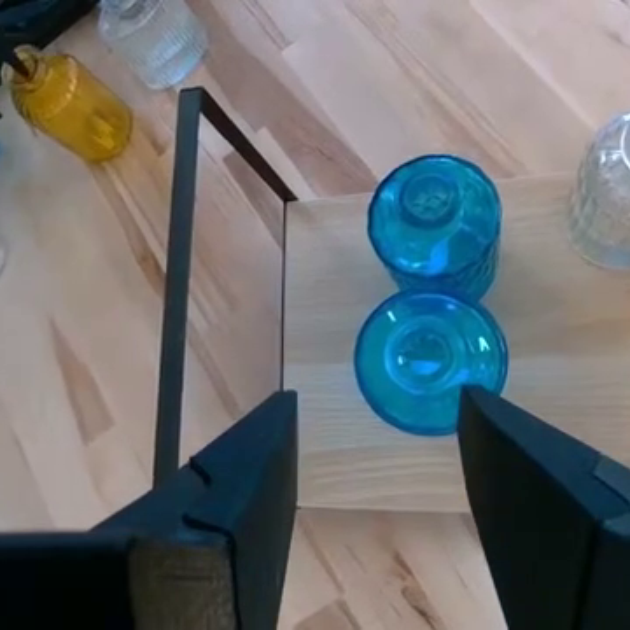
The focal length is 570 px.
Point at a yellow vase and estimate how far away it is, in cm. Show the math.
Position in the image: (72, 107)
Edges: (30, 71), (121, 150)
Apparent size = √((121 - 30)² + (150 - 71)²) = 121 px
Actual size ≈ 8.8 cm
Distance from the camera = focal length × actual size / apparent size = 570 × 8.8 / 121 = 41.5 cm
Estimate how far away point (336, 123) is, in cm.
43.8
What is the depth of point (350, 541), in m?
0.38
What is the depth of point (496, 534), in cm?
8.7
